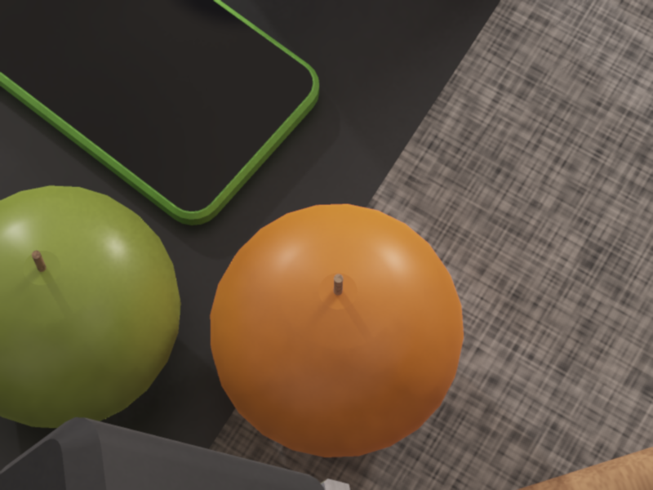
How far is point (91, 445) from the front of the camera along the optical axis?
238mm

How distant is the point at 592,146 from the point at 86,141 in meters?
0.166

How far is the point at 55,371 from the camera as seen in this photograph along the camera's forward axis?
0.467m

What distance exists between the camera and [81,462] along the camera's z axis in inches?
9.33

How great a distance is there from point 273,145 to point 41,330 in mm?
118

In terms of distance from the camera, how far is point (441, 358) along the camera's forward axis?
0.473 meters

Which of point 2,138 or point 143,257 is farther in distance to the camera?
point 2,138

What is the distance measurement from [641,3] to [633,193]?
7.1 centimetres

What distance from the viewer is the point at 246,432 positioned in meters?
0.518

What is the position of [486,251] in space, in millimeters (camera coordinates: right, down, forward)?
(52, 2, 540)

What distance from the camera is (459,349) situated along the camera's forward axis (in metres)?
0.486

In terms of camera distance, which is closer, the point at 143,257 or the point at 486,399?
the point at 143,257

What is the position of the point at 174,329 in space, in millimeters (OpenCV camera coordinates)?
(-45, 25, 492)

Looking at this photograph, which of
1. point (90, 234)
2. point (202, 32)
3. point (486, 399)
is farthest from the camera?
point (202, 32)

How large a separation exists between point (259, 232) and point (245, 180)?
6.1cm

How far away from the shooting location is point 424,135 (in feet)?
1.822

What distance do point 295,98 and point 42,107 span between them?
8.3 cm

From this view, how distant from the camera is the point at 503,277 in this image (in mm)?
537

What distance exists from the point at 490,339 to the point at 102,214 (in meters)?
0.132

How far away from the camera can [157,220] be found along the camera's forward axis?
544 mm

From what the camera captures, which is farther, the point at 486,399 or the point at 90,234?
the point at 486,399

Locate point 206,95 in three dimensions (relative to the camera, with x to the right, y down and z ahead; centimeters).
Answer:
(-3.9, -4.9, 55.2)

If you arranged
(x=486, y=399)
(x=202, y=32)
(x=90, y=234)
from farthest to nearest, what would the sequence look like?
(x=202, y=32), (x=486, y=399), (x=90, y=234)
